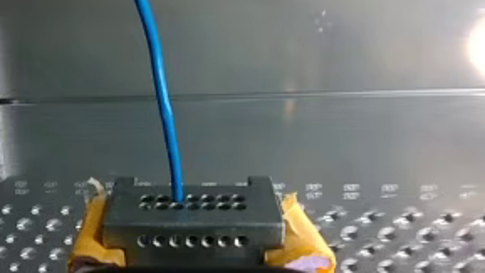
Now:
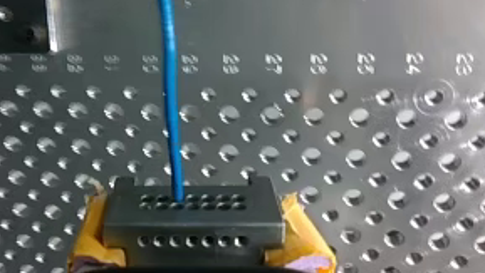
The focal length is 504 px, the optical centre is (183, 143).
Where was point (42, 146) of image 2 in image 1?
out of view
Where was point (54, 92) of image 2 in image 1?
[5, 211]
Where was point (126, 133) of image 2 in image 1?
[65, 241]
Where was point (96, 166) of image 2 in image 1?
[42, 268]
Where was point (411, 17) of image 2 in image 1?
[275, 155]
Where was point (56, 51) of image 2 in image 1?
[5, 178]
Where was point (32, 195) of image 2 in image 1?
out of view
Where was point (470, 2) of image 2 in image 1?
[315, 145]
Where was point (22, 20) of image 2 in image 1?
out of view
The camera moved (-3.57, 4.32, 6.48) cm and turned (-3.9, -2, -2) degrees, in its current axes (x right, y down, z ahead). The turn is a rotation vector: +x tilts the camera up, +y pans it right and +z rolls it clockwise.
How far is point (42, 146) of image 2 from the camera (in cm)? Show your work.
In image 1: out of view, so can't triangulate
Depth by eye ~ 27.5 cm
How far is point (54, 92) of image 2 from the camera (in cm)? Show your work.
In image 1: (5, 211)
Lens distortion: small
With the camera's turn undone = (5, 211) rotated by (3.9, 2, 2) degrees = (24, 170)
Shift in y = 170 - 92 = 78 px
Pixels from centre = 170 - 143 = 27 px
Depth = (focal length * move down - pixels from centre * move ahead) / shift = (504 * 4.32 - 27 * 6.48) / 78 = (2177.28 - 174.96) / 78 = 2002.32 / 78 = 25.7 cm
